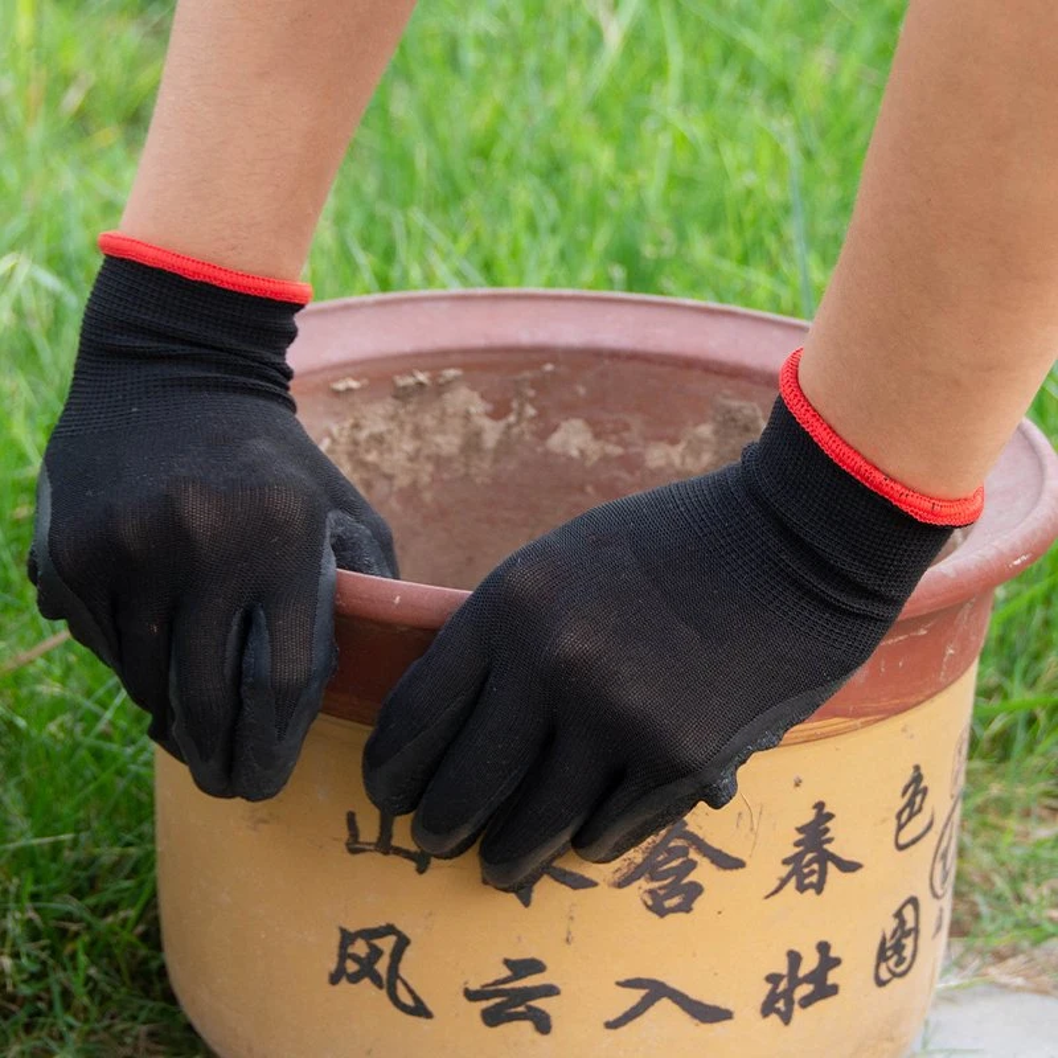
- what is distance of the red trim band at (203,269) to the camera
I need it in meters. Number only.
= 0.833
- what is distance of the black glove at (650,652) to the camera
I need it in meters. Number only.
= 0.750
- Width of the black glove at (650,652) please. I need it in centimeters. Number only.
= 9.8
